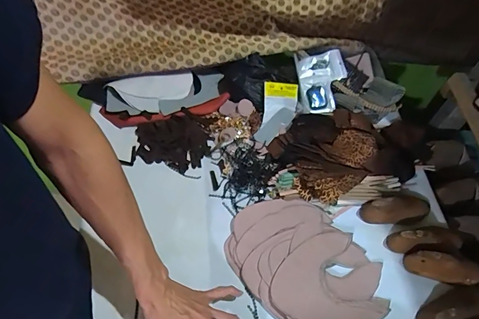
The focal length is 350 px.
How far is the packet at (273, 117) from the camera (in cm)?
73.5
